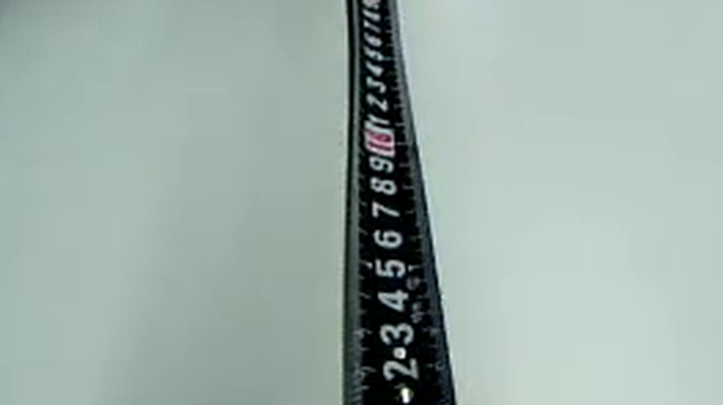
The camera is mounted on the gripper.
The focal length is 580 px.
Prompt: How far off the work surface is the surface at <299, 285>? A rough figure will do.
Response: 0mm

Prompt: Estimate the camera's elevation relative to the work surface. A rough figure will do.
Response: 144mm

